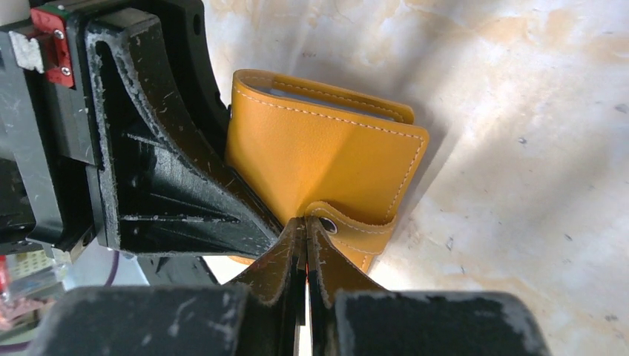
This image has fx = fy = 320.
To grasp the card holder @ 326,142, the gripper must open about 7.4 centimetres.
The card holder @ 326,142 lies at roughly 12.0 centimetres from the camera.
